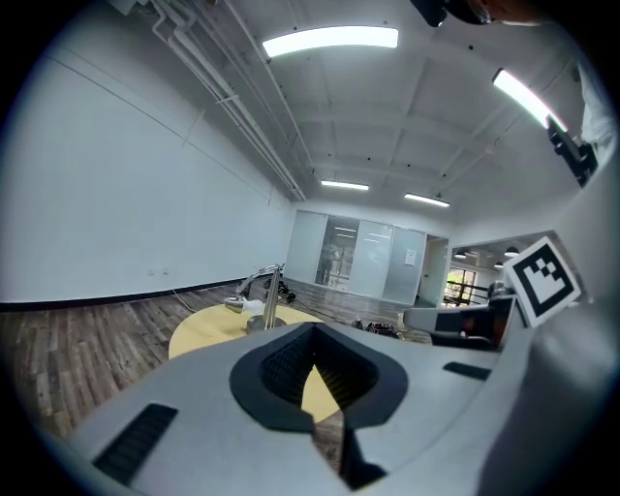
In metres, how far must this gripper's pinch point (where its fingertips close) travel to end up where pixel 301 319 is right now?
0.613

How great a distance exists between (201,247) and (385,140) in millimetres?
4293

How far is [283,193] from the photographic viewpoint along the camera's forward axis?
14.185 ft

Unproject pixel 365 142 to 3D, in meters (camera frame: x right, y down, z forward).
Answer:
(1.273, -2.552, 2.925)

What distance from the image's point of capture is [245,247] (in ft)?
10.379

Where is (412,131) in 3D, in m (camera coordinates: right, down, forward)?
(2.072, -2.462, 2.184)

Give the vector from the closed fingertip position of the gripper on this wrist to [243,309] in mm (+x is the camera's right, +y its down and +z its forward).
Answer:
(-229, 140, 318)

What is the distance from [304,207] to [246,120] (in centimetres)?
332.3

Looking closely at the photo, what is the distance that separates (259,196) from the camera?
3.264m

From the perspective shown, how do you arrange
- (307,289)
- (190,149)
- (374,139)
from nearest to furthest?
(190,149), (374,139), (307,289)

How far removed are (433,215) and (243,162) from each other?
561.1 cm

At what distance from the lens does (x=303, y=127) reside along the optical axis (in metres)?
2.832

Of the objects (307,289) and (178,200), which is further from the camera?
(307,289)

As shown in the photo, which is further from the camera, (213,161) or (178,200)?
(213,161)

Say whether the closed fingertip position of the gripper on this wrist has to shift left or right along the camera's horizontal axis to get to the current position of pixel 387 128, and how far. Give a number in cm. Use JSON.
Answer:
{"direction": "right", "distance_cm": 155.6}

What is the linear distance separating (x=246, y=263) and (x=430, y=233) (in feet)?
17.955

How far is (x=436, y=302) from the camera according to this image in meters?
3.835

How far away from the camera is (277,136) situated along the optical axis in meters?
2.925

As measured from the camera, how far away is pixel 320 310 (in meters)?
2.601

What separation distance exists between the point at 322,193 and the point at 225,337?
197.00 inches

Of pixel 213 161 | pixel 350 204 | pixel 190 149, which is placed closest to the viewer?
pixel 190 149

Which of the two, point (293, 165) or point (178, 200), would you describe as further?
point (293, 165)

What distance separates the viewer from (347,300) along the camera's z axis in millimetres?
3526

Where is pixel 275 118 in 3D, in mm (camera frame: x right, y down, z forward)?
(-678, -2430, 2133)

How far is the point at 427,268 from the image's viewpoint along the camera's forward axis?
14.833 ft

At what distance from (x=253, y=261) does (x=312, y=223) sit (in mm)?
2307

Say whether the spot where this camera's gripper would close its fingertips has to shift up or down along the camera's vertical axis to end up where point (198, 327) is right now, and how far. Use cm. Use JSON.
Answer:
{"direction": "down", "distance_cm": 20.4}
